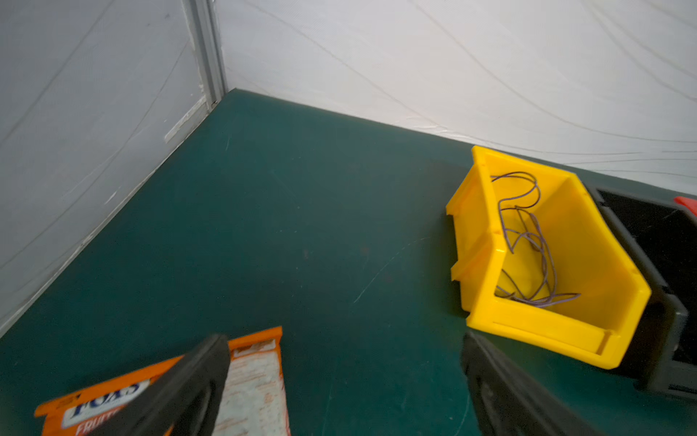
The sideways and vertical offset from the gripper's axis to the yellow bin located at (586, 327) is 19.2 centimetres right and 7.6 centimetres down.
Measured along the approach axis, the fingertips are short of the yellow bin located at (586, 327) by 7.0 centimetres.
